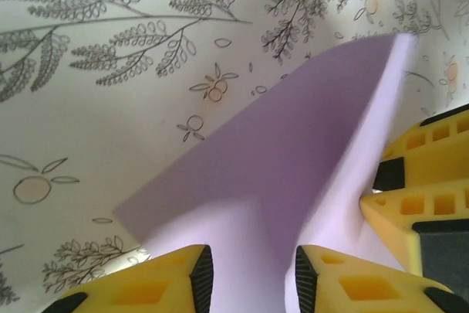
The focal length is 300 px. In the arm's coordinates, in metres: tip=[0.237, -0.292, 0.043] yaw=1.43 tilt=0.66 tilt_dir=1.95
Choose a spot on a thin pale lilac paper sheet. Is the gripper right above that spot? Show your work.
Thin pale lilac paper sheet: pixel (241, 195)
Where the gripper would land: (213, 227)
Gap right in the picture: about 0.013 m
Gap up in the picture: about 0.010 m
Picture right, in the arm's axes = (cos(yaw), sin(yaw)) = (cos(1.43), sin(1.43)) = (0.140, 0.990)
Picture up, in the arm's axes = (-sin(yaw), cos(yaw)) = (-0.990, 0.140)
Move = gap right * picture right + gap up * picture up = 0.013 * (0.140, 0.990) + 0.010 * (-0.990, 0.140) = (-0.008, 0.014) m
Goal = tip + move = (0.237, -0.292) + (-0.008, 0.014) = (0.229, -0.278) m
Distance to move = sqrt((-0.008)^2 + 0.014^2) = 0.016 m
Lined up (within 0.02 m)? 0.016 < 0.02, so yes
